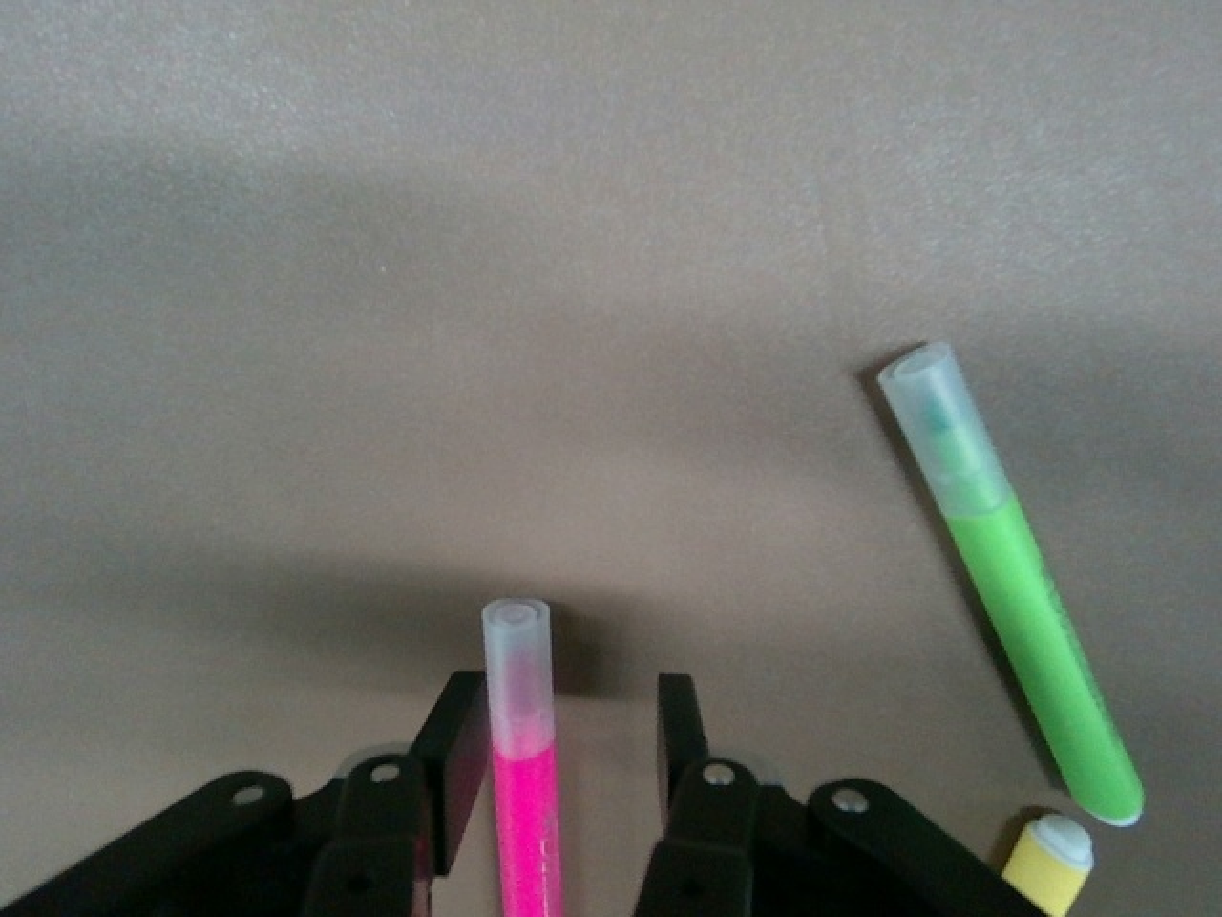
If this photo were flipped vertically, top to bottom, would the pink marker near (516, 625) be on the left or right side of the green marker near (923, 383)?
left
Slicing the image top to bottom at a point between the pink marker near (516, 625) and the yellow marker near (1051, 864), would the yellow marker near (1051, 864) be in the left or right half?
right
After spinning the image half a turn, is the green marker near (923, 383) on the right-hand side?
no
If the photo were flipped horizontally, which side would the yellow marker near (1051, 864) be on, right or left?
left
